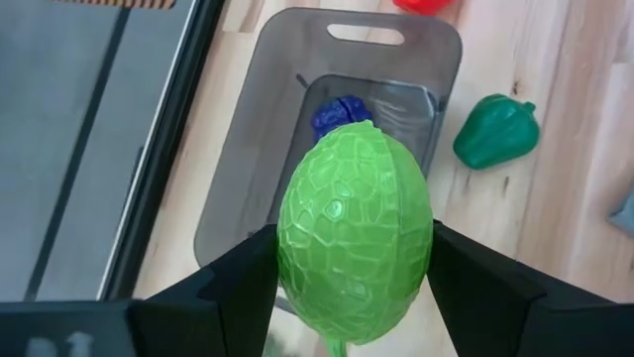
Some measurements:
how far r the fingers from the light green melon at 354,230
~1 in

